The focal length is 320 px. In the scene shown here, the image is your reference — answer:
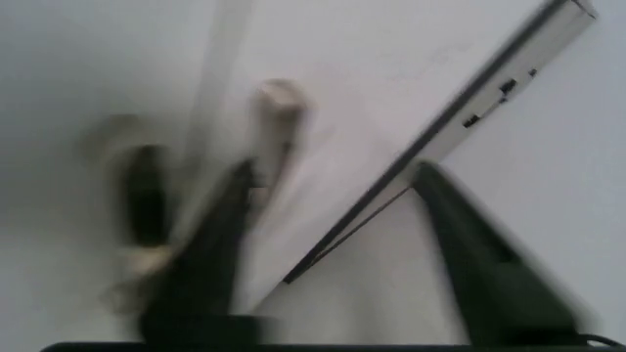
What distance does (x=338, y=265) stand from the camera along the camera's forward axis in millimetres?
847

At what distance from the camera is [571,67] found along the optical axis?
2.433ft

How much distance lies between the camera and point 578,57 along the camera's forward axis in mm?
728

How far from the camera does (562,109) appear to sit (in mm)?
764

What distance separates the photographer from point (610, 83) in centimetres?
71.0

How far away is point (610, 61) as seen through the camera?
700 mm
